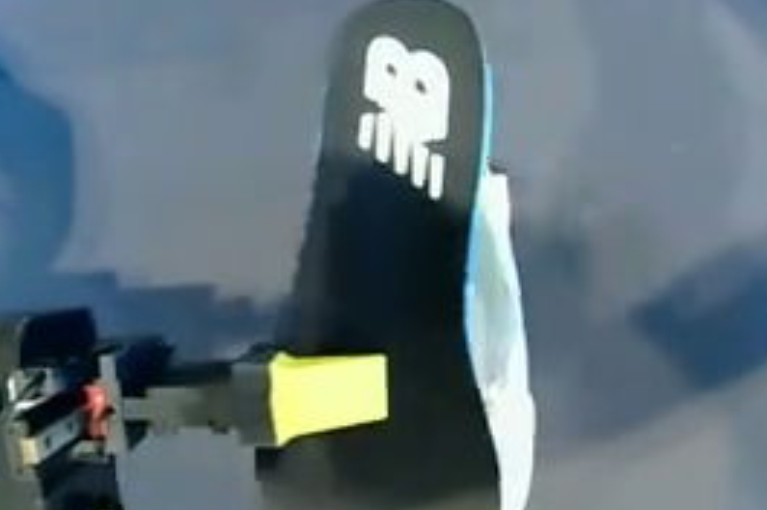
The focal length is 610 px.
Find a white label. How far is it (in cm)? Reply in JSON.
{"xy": [409, 79], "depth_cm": 20.5}
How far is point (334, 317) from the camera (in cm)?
20.4
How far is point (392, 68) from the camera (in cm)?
20.6
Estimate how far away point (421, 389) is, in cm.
20.2
